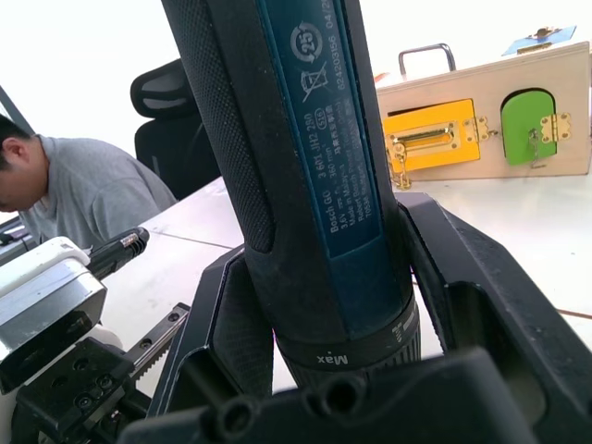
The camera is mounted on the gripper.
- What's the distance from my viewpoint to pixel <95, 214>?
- around 87.7 centimetres
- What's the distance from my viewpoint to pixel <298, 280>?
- around 7.0 centimetres
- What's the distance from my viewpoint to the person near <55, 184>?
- around 89.8 centimetres
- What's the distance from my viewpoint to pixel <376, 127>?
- around 6.7 centimetres
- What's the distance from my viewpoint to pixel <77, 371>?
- around 14.7 centimetres
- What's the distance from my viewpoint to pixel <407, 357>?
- around 8.3 centimetres
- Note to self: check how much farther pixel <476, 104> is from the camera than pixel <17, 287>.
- around 24.8 centimetres
